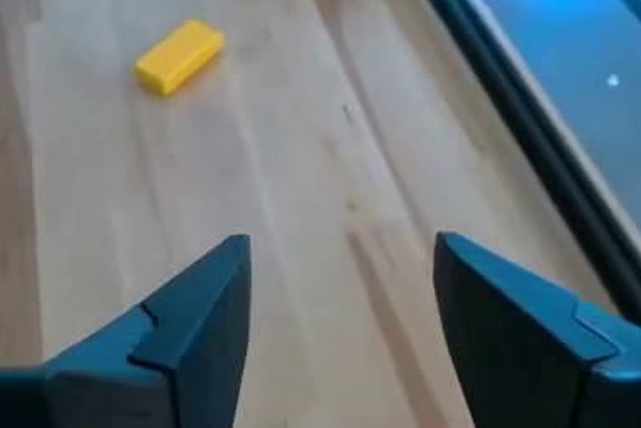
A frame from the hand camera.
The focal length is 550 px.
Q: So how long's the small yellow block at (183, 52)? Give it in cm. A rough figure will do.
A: Around 6 centimeters, longest side.
